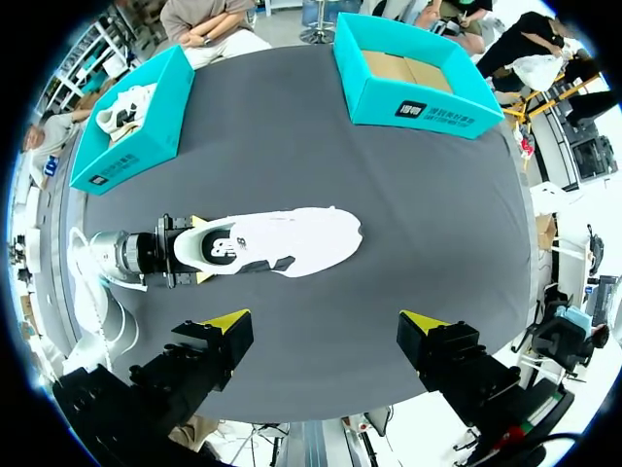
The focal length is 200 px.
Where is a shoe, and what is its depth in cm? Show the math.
Position in the image: (301, 242)
Edges: (264, 213), (271, 269)
Span in the image = √((271 − 264)² + (269 − 213)²) = 56 px
Real span ≈ 8.2 cm
Depth = focal length × real span ÷ span in the image = 200 × 8.2 ÷ 56 = 29.3 cm
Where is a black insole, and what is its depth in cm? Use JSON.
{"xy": [224, 258], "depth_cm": 31.0}
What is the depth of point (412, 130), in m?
0.393
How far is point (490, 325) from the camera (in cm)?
40.0
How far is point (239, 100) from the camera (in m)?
0.358
